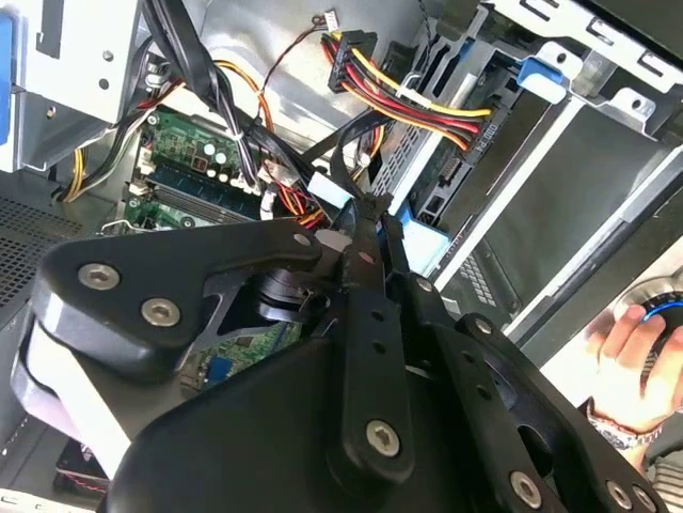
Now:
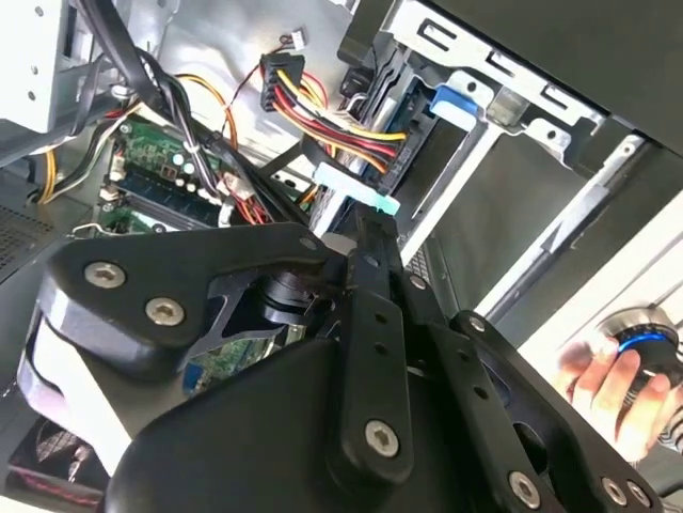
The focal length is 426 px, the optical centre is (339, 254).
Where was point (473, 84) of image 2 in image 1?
[563, 55]
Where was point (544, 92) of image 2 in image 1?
[641, 60]
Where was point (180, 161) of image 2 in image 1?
[211, 151]
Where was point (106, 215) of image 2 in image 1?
[132, 211]
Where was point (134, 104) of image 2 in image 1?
[166, 93]
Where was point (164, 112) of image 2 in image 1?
[209, 100]
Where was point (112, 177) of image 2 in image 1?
[143, 171]
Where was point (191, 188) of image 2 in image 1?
[223, 178]
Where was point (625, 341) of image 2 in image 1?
[651, 310]
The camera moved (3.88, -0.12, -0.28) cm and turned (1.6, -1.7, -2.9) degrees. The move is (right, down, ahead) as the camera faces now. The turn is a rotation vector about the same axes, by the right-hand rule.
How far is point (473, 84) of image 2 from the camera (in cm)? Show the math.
Same point in image 1: (563, 55)
Lens distortion: small
Without the rotation = (563, 55) rotated by (-1.6, 1.7, 2.9) degrees = (586, 78)
Shift in x = 586 - 473 = 113 px
Pixels from centre = 586 - 339 = 247 px
Depth = (focal length * move right - pixels from centre * move ahead) / shift = (426 * 3.88 - 247 * (-0.28)) / 113 = (1652.88 - (-69.16)) / 113 = 1722.04 / 113 = 15.2 cm
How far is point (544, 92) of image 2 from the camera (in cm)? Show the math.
Same point in image 1: (641, 60)
Lens distortion: small
Without the rotation = (641, 60) rotated by (-1.6, 1.7, 2.9) degrees = (666, 86)
Shift in x = 666 - 544 = 122 px
Pixels from centre = 666 - 339 = 327 px
Depth = (focal length * move right - pixels from centre * move ahead) / shift = (426 * 3.88 - 327 * (-0.28)) / 122 = (1652.88 - (-91.56)) / 122 = 1744.44 / 122 = 14.3 cm
